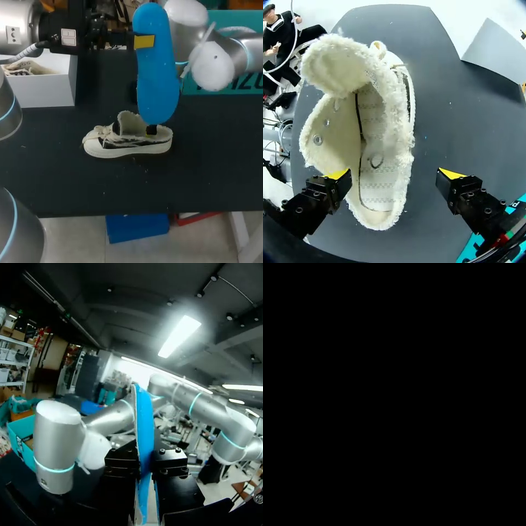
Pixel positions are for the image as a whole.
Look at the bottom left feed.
Which one is more distant from the lens: the point at column 211, row 319 or the point at column 145, row 344?
Answer: The point at column 145, row 344 is farther.
how far away is the point at column 65, row 361 from the camera in this shot
Answer: Close to 3.86m.
What depth does the camera see the point at column 53, row 350 at?
Answer: Looks like 3.32m.
